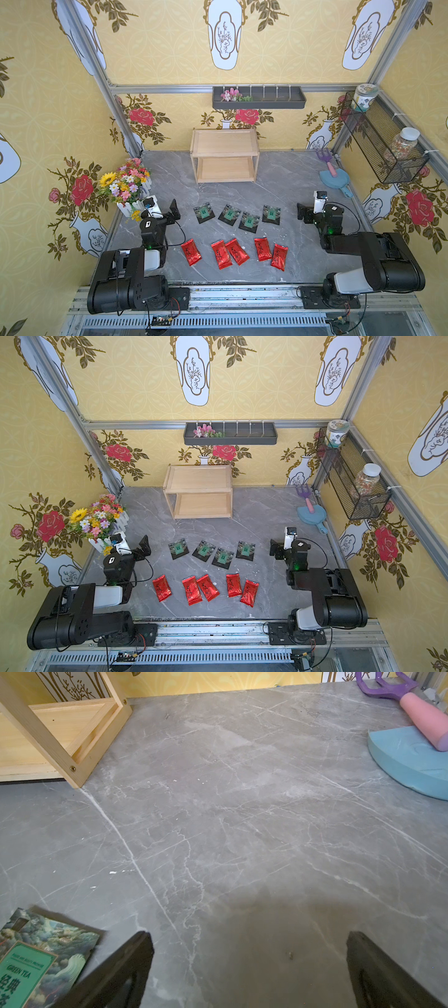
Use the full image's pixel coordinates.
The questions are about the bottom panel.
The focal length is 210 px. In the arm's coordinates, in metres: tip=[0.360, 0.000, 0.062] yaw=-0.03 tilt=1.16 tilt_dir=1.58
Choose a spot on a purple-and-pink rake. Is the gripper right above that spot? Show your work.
Purple-and-pink rake: at (424, 713)
Spot straight below the gripper: (252, 964)
Error right in the image ≈ 0.215 m
Error up in the image ≈ 0.241 m
Image right, in the arm's axes = (cos(yaw), sin(yaw)) = (cos(-0.03), sin(-0.03)) = (1.000, -0.030)
Image up, in the arm's axes = (-sin(yaw), cos(yaw)) = (0.030, 1.000)
Move = error right × image right + error up × image up = 0.215 × (1.000, -0.030) + 0.241 × (0.030, 1.000) = (0.222, 0.235) m
New position = tip + move = (0.360, 0.000) + (0.222, 0.235) = (0.582, 0.235) m
Length of the move = √(0.222² + 0.235²) = 0.323 m
Lined up (within 0.02 m)? 0.323 ≥ 0.02, so no
